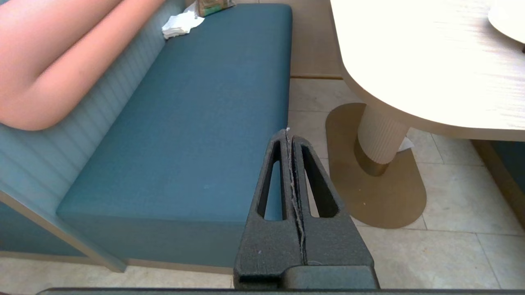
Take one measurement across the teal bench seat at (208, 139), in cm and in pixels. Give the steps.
Real span: about 117.2 cm
Edge pixels: (130, 257), (291, 16)
Span in pixels = sqrt((291 - 130)^2 + (257 - 16)^2) = 290 px
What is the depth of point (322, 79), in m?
1.723
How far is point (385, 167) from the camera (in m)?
1.186
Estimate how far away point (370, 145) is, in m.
1.127
